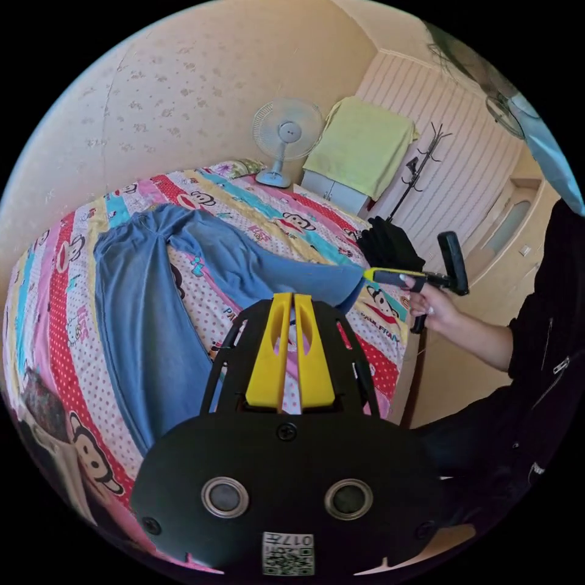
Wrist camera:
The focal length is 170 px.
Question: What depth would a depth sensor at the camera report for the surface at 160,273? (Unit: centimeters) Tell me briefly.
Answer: About 40.5 centimeters from the camera.

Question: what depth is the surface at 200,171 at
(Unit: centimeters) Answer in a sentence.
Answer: It's 92.5 centimeters away.

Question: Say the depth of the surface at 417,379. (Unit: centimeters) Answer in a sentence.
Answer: It's about 114.3 centimeters away.

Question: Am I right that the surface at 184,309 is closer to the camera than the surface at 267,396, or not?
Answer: no

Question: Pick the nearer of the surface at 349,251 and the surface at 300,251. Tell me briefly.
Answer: Going with the surface at 300,251.

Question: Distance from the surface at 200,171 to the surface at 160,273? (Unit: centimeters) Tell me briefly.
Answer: Estimated: 103.1 centimeters.

